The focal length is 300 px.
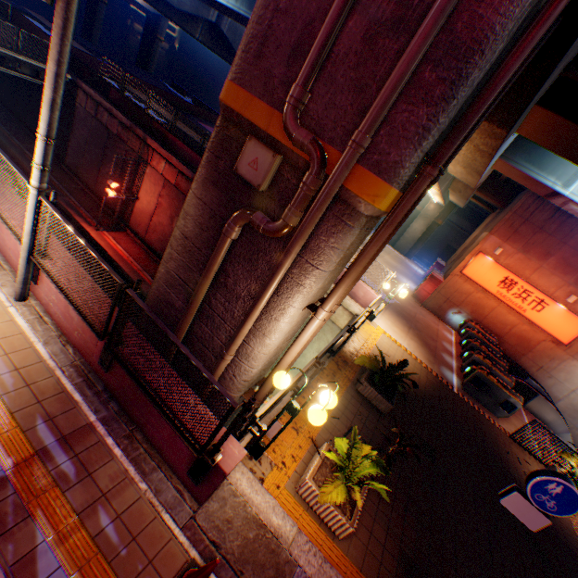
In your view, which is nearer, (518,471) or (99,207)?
(518,471)

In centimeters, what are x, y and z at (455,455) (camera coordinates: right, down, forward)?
(481, 481, 859)

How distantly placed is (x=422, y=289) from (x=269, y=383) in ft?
56.0

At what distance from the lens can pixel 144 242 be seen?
65.2 feet

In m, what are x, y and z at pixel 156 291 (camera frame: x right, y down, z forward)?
(-2.86, 0.05, 6.37)

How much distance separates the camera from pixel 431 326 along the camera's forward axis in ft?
56.9

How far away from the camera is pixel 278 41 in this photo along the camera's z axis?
4.11 m

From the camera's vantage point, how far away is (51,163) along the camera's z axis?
4.44 metres

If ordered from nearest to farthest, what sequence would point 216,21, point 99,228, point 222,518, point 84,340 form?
point 222,518 < point 84,340 < point 99,228 < point 216,21

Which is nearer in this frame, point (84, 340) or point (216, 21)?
point (84, 340)

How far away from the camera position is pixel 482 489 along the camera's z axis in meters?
8.01

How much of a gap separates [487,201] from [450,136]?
21563 mm

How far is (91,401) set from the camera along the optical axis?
15.8ft

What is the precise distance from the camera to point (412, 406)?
9482 mm

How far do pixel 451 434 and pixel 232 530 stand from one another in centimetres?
783

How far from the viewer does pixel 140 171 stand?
1889cm

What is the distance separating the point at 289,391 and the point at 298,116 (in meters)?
5.66

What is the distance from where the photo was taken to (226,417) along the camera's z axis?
3.61 meters

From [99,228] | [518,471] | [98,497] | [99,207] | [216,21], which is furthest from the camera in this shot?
[216,21]

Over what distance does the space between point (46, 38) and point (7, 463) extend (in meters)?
30.0

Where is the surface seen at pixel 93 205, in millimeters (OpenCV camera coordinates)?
(-13643, -5839, 20597)

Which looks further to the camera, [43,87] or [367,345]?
[43,87]

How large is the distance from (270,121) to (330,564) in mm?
6770
